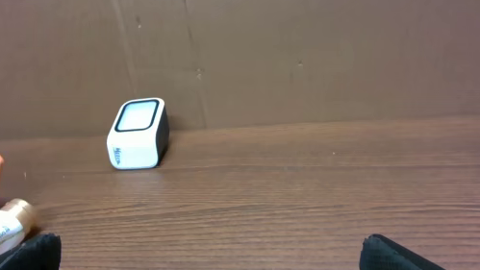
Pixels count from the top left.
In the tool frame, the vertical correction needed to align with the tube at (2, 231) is 18.6 cm down.
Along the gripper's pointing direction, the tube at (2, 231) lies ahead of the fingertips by 21.9 cm.
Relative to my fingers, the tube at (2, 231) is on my left.
